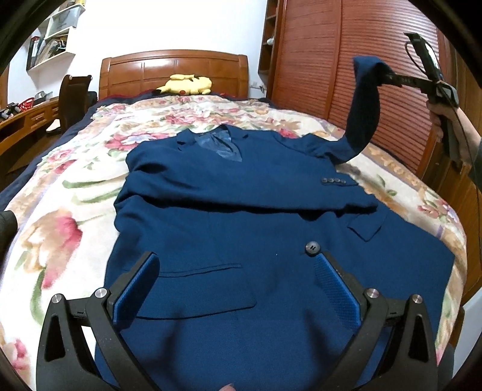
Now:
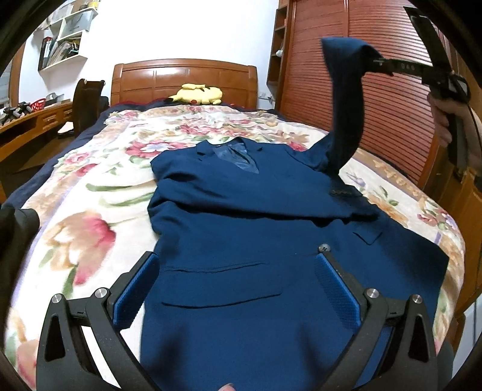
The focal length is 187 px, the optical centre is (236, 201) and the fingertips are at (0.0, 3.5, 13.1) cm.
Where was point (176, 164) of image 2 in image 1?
[149, 154]
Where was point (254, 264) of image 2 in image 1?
[224, 268]
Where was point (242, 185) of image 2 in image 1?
[219, 175]
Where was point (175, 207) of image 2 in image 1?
[141, 201]
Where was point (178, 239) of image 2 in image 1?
[138, 238]
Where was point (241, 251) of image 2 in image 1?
[211, 251]
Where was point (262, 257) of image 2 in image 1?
[235, 258]
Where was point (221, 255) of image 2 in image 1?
[185, 256]
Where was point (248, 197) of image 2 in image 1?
[224, 187]
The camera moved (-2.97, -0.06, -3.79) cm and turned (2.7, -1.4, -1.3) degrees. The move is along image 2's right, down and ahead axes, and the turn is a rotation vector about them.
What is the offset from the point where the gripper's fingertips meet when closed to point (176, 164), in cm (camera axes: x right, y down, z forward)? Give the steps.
In image 1: (149, 154)
Lens distortion: too large to triangulate
Depth by eye ≈ 33.0 cm
Right of the camera ≈ -11.1 cm
Down from the camera ≈ -6.9 cm
From the fingertips = (right, down, depth) - fingertips = (-11.1, -6.9, 33.0) - (0.0, 3.5, 13.1) = (-11.1, -10.4, 19.9) cm
Would closing now pinch that exact spot? no
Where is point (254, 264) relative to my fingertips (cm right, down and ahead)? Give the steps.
In image 1: (224, 268)
Lens distortion: small
Without the rotation = (224, 268) rotated by (-2.7, 1.4, 1.3) degrees = (227, 278)
Parallax in x = 227 - 254 = -27 px
Pixels from centre = 227 - 236 = -9 px
Depth = (focal length * move right - pixels from centre * move ahead) / parallax = (187 * (-2.97) - (-9) * (-3.79)) / (-27) = (-555.39 - 34.11) / (-27) = -589.5 / (-27) = 21.8 cm
Right of the camera ≈ 2.2 cm
Down from the camera ≈ 7.6 cm
From the fingertips = (right, down, depth) - fingertips = (2.2, 7.6, 21.8) - (0.0, 3.5, 13.1) = (2.2, 4.1, 8.7) cm
Would closing now pinch that exact spot? no
